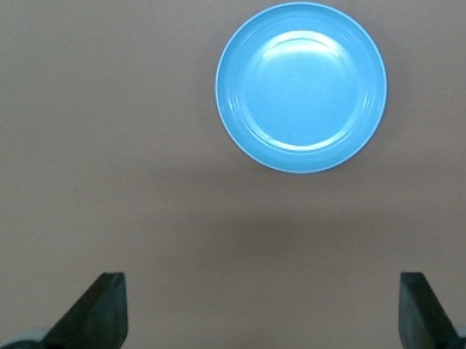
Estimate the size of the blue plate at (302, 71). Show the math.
True size ≈ 19.7 cm
Edges: (301, 2), (301, 172)
Apparent size = 172 - 2 = 170 px
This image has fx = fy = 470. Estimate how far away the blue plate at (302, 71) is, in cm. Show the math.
Distance from the camera = focal length * true size / apparent size = 470 * 19.7 / 170 = 54.5 cm
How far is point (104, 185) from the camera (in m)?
0.573
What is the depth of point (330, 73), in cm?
55.4
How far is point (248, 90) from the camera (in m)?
0.554
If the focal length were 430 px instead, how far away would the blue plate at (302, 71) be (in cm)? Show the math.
Distance from the camera = focal length * true size / apparent size = 430 * 19.7 / 170 = 49.8 cm
